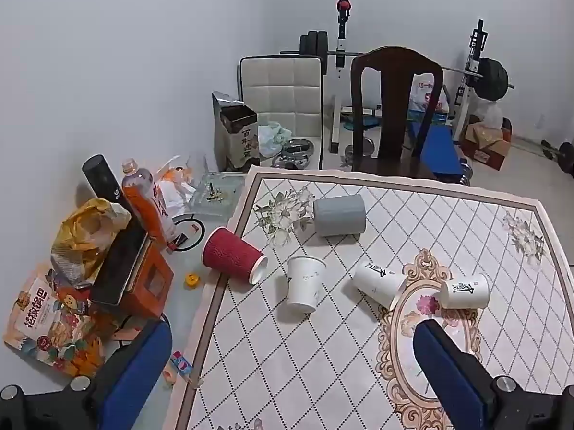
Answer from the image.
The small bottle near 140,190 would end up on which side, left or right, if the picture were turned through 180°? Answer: right
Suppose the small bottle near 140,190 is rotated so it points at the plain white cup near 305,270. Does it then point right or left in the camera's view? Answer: right
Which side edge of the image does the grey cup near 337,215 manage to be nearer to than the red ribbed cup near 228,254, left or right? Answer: right
